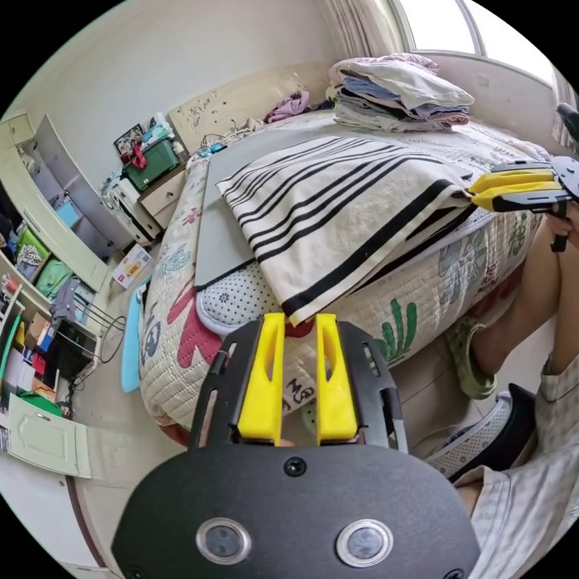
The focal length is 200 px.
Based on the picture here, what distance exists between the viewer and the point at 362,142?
0.458 m

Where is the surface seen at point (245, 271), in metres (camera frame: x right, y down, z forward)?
(-0.066, -0.028, 0.295)

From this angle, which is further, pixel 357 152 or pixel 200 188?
pixel 200 188

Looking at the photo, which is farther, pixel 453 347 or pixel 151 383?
pixel 453 347

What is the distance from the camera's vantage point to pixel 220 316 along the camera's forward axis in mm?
264

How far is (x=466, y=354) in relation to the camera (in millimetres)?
607

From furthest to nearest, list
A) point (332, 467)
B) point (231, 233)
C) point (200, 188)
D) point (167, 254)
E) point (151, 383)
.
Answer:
1. point (200, 188)
2. point (167, 254)
3. point (231, 233)
4. point (151, 383)
5. point (332, 467)

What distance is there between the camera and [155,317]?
326 mm

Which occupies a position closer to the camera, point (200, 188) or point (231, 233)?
point (231, 233)

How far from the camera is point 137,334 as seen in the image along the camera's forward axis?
32.76 inches

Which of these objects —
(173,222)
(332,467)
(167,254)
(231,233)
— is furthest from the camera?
(173,222)

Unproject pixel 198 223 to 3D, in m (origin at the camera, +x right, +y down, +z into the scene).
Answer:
(-0.256, -0.190, 0.521)

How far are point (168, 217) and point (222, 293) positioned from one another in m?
2.355

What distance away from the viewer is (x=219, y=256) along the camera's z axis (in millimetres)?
338

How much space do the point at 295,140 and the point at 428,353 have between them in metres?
1.225

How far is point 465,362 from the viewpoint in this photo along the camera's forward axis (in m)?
0.613

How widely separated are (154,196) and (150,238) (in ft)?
1.933

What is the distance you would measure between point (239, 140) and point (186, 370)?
221.4 cm

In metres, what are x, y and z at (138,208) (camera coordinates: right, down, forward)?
(-1.785, -1.005, 1.881)

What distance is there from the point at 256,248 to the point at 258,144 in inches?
43.87

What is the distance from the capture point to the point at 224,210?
46.0 cm

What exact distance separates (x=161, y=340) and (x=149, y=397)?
0.117 meters

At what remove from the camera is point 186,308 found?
0.301 metres
